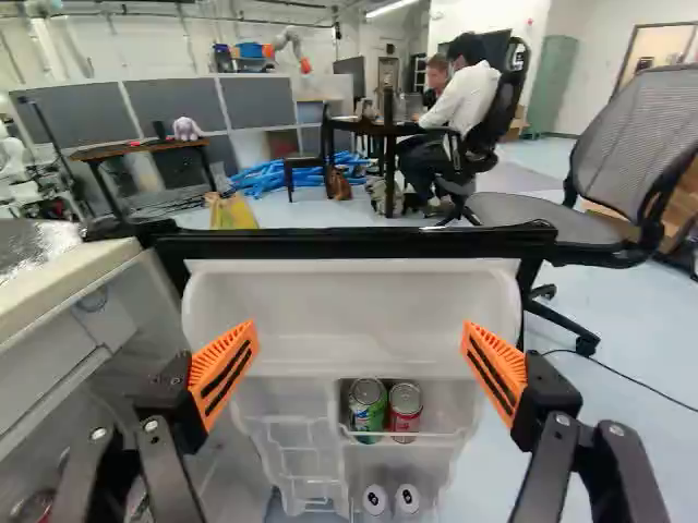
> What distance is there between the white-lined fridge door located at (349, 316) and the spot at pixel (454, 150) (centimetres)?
182.9
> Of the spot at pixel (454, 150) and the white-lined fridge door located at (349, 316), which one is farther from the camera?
spot at pixel (454, 150)
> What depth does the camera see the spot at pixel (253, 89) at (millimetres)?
2979
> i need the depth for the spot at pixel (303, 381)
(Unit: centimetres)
38.0
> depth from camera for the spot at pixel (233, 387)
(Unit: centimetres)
15.1
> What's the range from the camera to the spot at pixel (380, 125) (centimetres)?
205.5
